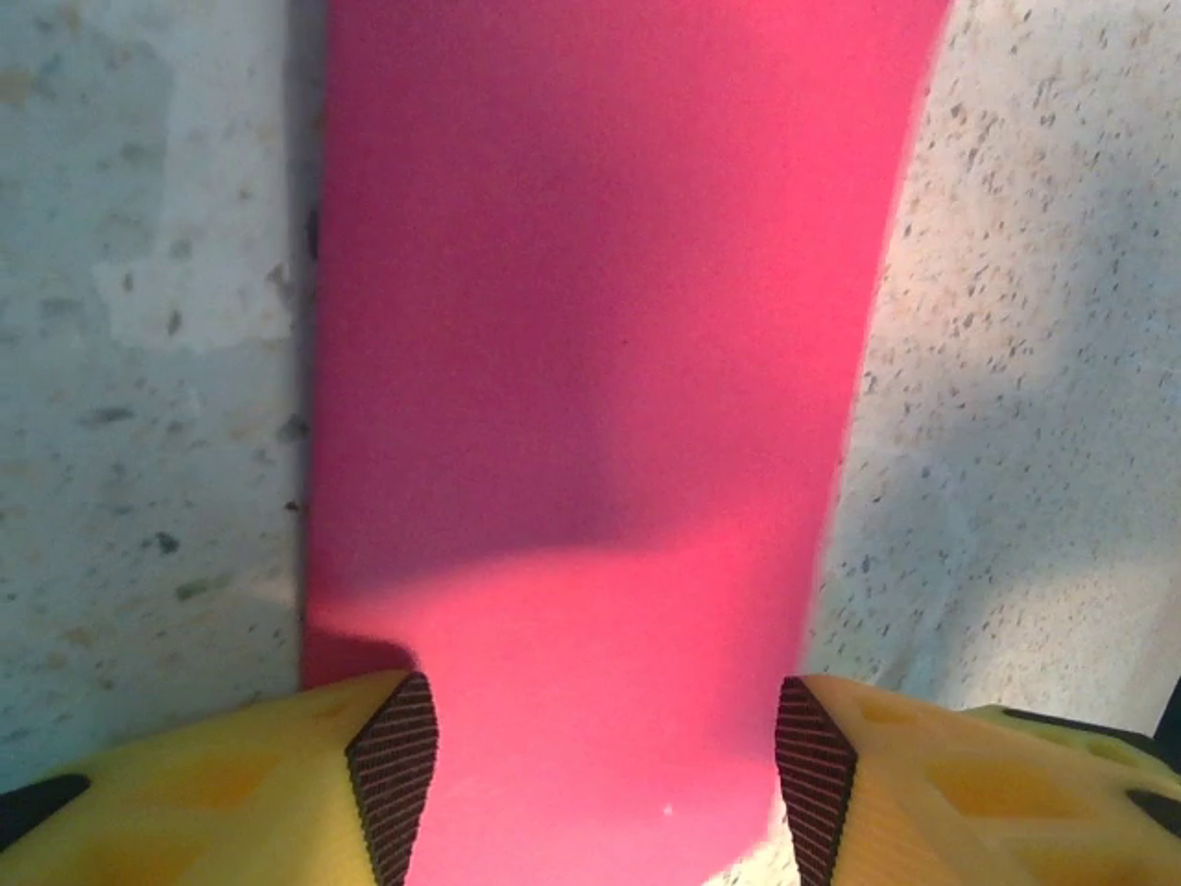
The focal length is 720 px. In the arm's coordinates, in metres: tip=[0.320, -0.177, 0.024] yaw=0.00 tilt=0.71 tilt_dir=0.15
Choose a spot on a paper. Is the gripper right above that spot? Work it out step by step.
Paper: at (591, 370)
Going straight down, the gripper lands at: (545, 659)
Offset right in the picture ≈ 0.008 m
Offset up in the picture ≈ 0.041 m
Picture right, in the arm's axes = (cos(yaw), sin(yaw)) = (cos(0.00), sin(0.00)) = (1.000, 0.000)
Picture up, in the arm's axes = (-sin(yaw), cos(yaw)) = (0.000, 1.000)
Move = offset right × picture right + offset up × picture up = 0.008 × (1.000, 0.000) + 0.041 × (0.000, 1.000) = (0.008, 0.041) m
Target = tip + move = (0.320, -0.177) + (0.008, 0.041) = (0.328, -0.136) m
Distance to move = √(0.008² + 0.041²) = 0.042 m
Lined up (within 0.02 m)? 0.042 ≥ 0.02, so no
